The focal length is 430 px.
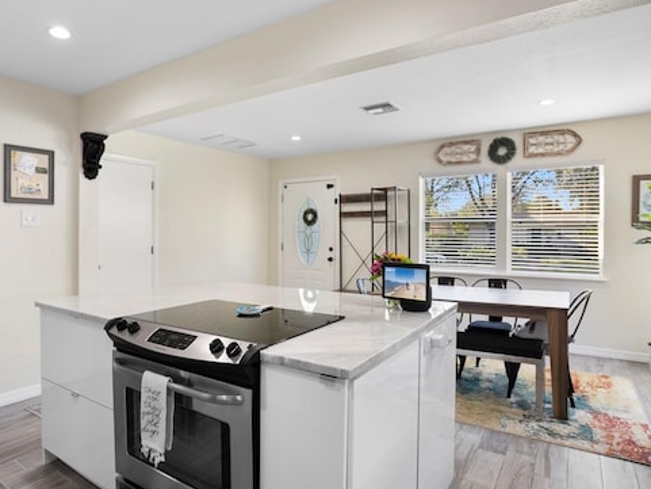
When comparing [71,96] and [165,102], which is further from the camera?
[71,96]

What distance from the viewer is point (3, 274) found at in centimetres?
307

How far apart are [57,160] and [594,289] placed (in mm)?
5254

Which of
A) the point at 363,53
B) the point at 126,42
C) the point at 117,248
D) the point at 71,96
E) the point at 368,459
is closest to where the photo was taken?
the point at 368,459

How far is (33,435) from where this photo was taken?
265 cm

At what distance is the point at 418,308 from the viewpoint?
6.43ft

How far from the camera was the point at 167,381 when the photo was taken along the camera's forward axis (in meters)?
1.51

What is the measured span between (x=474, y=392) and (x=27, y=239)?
375cm

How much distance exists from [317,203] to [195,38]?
3.92 m

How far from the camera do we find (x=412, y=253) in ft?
18.3

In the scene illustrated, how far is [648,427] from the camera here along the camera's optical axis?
301 centimetres

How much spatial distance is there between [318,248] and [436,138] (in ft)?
7.31

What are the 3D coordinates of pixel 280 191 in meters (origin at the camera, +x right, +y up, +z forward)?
(-0.70, 0.82, 6.57)

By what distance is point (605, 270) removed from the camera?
455cm

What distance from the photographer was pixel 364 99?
3646 mm

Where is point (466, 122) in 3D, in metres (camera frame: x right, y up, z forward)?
(1.43, 1.25, 4.46)

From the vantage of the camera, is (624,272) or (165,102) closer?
(165,102)

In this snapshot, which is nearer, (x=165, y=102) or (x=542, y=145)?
(x=165, y=102)

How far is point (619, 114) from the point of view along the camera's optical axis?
4.29 meters

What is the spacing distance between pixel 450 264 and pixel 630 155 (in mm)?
2086

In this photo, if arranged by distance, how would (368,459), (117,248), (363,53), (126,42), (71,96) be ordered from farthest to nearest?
(117,248) > (71,96) > (126,42) > (363,53) > (368,459)

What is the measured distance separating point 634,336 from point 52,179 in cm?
558

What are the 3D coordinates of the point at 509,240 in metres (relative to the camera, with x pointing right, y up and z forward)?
(2.06, 0.05, 5.00)
